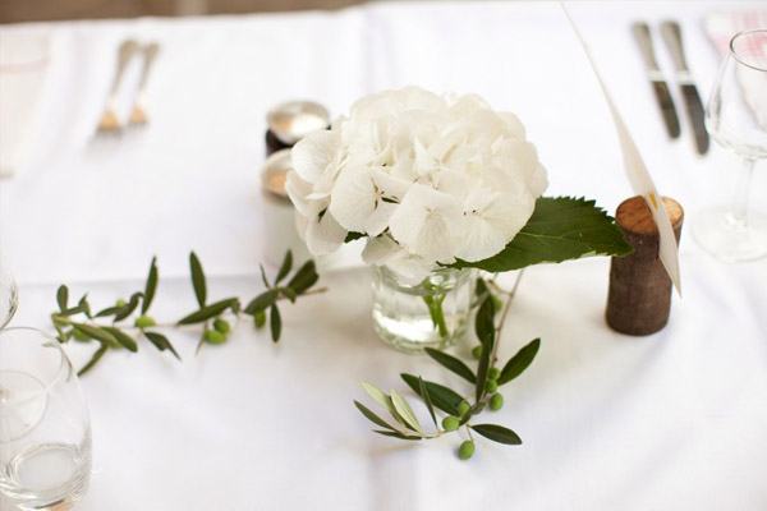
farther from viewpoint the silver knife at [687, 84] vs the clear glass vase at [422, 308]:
the silver knife
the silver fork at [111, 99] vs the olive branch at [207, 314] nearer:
the olive branch
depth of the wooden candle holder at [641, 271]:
4 feet
